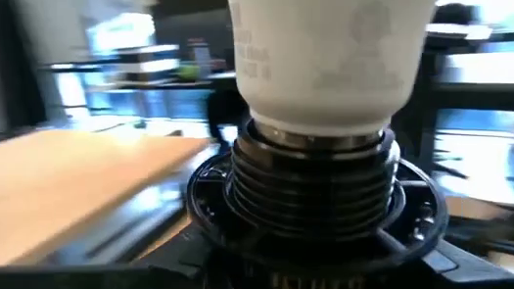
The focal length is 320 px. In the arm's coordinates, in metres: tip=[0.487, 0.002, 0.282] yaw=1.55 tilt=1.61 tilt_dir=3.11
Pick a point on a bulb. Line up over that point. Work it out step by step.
Bulb: at (330, 27)
Spot straight below the gripper: below the image
Error right in the image ≈ 0.005 m
Error up in the image ≈ -0.040 m (measured parallel to the ground, though from here the point appears above the landing spot)
Image right, in the arm's axes = (cos(yaw), sin(yaw)) = (cos(1.55), sin(1.55)) = (0.021, 1.000)
Image up, in the arm's axes = (-sin(yaw), cos(yaw)) = (-1.000, 0.021)
Move = error right × image right + error up × image up = 0.005 × (0.021, 1.000) + (-0.040) × (-1.000, 0.021) = (0.040, 0.004) m
Goal = tip + move = (0.487, 0.002) + (0.040, 0.004) = (0.527, 0.006) m
Distance to move = √(0.040² + 0.004²) = 0.040 m
Lined up before moving (within 0.02 m)? 0.040 ≥ 0.02, so no
